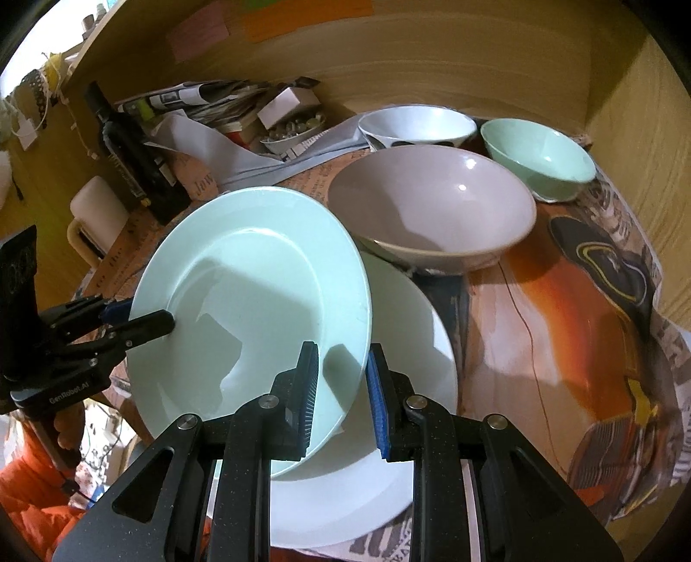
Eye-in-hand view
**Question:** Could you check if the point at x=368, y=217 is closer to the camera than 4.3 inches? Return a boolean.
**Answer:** False

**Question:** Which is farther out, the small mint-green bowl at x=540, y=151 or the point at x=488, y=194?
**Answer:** The small mint-green bowl at x=540, y=151

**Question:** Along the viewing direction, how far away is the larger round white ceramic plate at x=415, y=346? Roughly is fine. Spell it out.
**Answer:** Five inches

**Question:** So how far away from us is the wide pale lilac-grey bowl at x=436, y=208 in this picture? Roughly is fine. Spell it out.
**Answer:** Nine inches

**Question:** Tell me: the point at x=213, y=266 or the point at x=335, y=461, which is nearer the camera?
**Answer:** The point at x=335, y=461

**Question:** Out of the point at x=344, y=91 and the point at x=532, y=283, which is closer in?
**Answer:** The point at x=532, y=283

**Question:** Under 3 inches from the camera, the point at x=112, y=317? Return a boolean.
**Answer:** False

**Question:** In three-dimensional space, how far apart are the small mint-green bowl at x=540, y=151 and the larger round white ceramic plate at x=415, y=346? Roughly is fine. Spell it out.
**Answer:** Twelve inches

